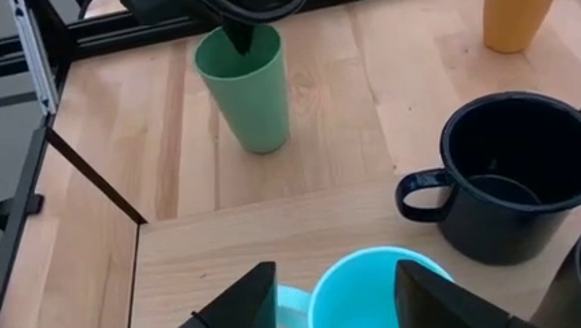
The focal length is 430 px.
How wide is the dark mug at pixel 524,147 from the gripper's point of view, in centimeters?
Around 9.4 centimeters across.
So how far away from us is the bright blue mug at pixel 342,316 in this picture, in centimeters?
That's 28.1 centimeters.
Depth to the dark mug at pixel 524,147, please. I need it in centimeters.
33.2 centimeters, roughly.
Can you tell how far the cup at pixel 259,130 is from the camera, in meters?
Somewhere near 0.451 meters.
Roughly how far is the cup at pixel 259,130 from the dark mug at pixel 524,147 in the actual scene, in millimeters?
Best guess: 246 millimeters.
